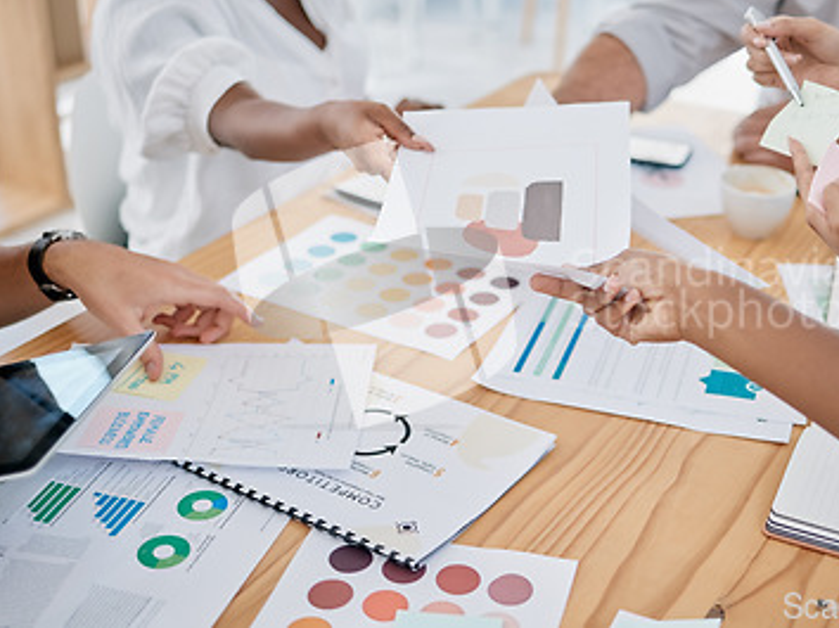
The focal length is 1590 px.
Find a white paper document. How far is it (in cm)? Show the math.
Position in the image: (626, 375)
Edges: (498, 342), (802, 420)
Span in the image = √((802 - 498)² + (420 - 342)²) = 314 px
True span ≈ 24.3 cm
Depth = focal length · true span / span in the image = 1590 · 24.3 / 314 = 123.0 cm
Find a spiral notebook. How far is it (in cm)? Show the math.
Position in the image: (401, 475)
Edges: (188, 470), (553, 446)
Span in the image = √((553 - 188)² + (470 - 446)²) = 366 px
True span ≈ 25.6 cm
Depth = focal length · true span / span in the image = 1590 · 25.6 / 366 = 111.2 cm
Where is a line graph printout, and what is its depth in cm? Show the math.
Position in the image: (238, 406)
Edges: (79, 425), (368, 389)
Span in the image = √((368 - 79)² + (425 - 389)²) = 291 px
True span ≈ 21.4 cm
Depth = focal length · true span / span in the image = 1590 · 21.4 / 291 = 116.9 cm
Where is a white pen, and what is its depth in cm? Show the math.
Position in the image: (776, 58)
Edges: (750, 5), (804, 105)
Span in the image = √((804 - 750)² + (105 - 5)²) = 114 px
True span ≈ 9.2 cm
Depth = focal length · true span / span in the image = 1590 · 9.2 / 114 = 128.3 cm
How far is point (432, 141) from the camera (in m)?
1.214
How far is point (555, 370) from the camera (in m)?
1.237
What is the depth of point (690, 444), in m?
1.161
